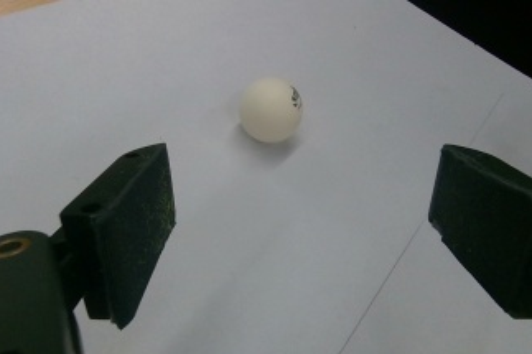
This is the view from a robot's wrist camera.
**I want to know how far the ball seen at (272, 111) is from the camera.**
approximately 0.207 m

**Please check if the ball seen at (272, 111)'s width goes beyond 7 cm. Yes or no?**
no

